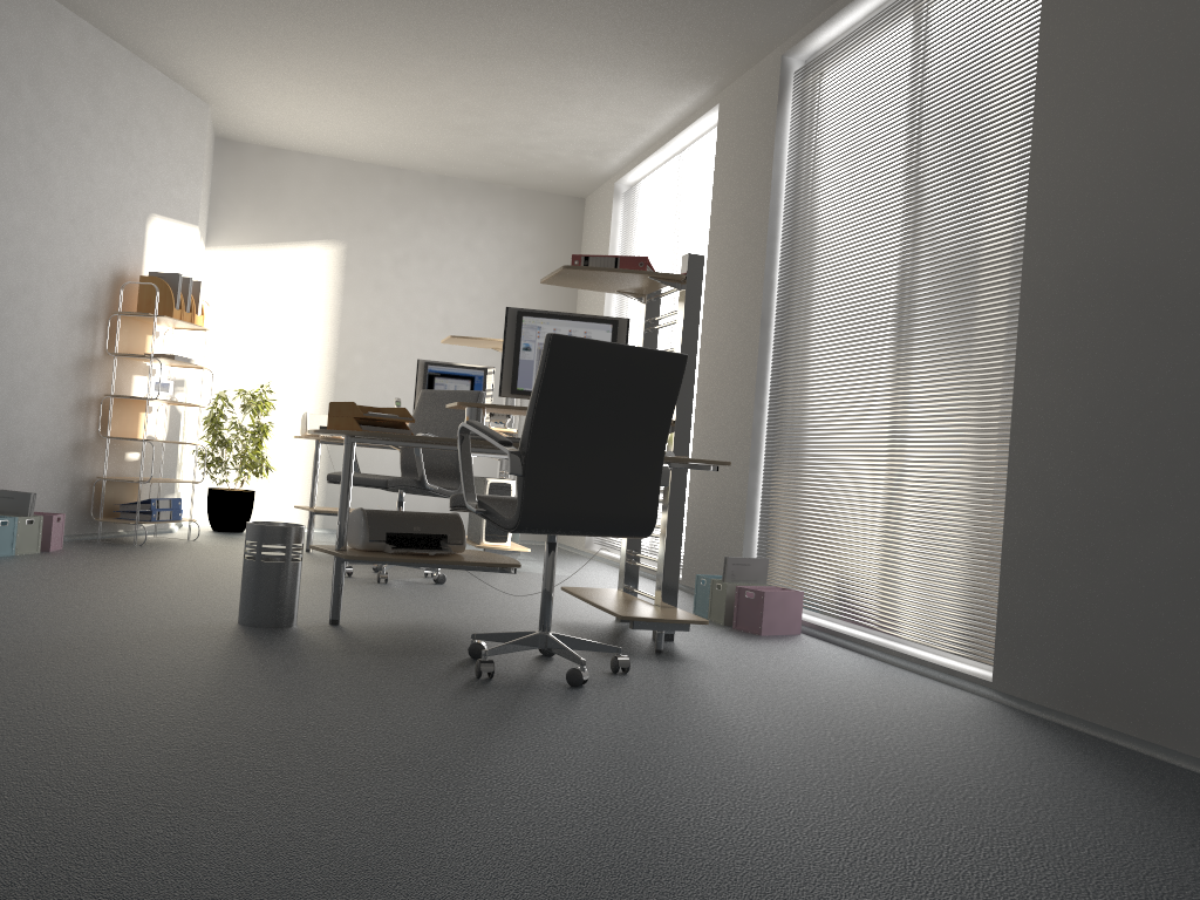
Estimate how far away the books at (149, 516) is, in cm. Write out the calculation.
Endpoints: (118, 516), (181, 515)
Real size: about 39.4 cm
Size in the image = sqrt((181 - 118)^2 + (516 - 515)^2) = 63 px
Focal length: about 1040 px
Distance = focal length * real size / size in the image = 1040 * 39.4 / 63 = 650.4 cm
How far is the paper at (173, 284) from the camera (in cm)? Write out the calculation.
Endpoints: (149, 272), (180, 307)
Real size: about 29.2 cm
Size in the image = sqrt((180 - 149)^2 + (307 - 272)^2) = 47 px
Distance = focal length * real size / size in the image = 1040 * 29.2 / 47 = 646.1 cm
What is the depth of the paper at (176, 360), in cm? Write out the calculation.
Endpoints: (142, 357), (200, 364)
Real size: about 36.5 cm
Size in the image = sqrt((200 - 142)^2 + (364 - 357)^2) = 58 px
Distance = focal length * real size / size in the image = 1040 * 36.5 / 58 = 654.5 cm
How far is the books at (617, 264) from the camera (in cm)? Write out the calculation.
Endpoints: (571, 260), (651, 264)
Real size: about 34.1 cm
Size in the image = sqrt((651 - 571)^2 + (264 - 260)^2) = 80 px
Distance = focal length * real size / size in the image = 1040 * 34.1 / 80 = 443.3 cm
